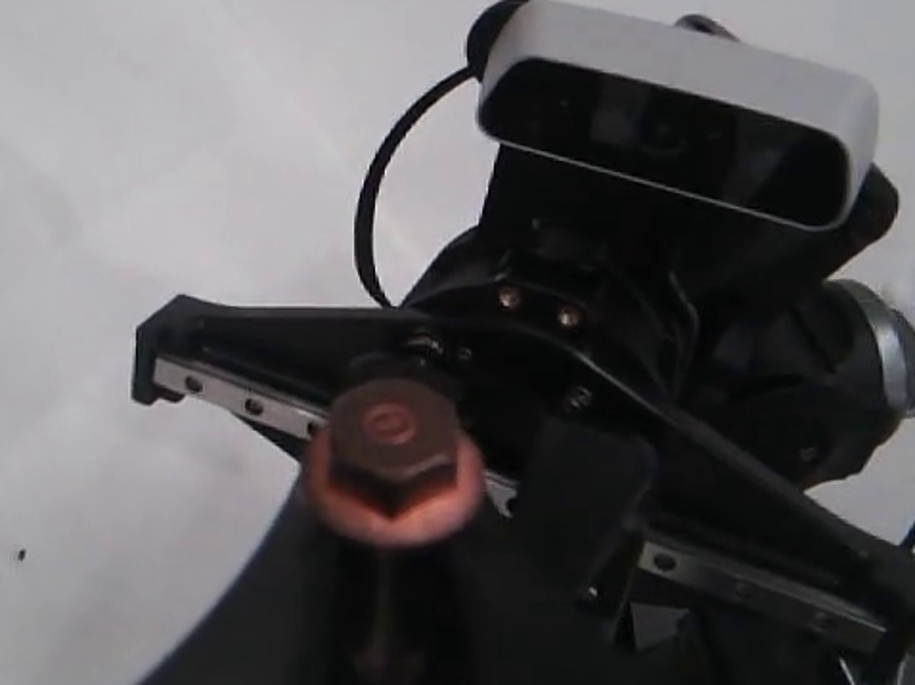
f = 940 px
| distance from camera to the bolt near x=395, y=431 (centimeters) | 9.1 |
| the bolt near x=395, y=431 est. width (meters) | 0.012 |
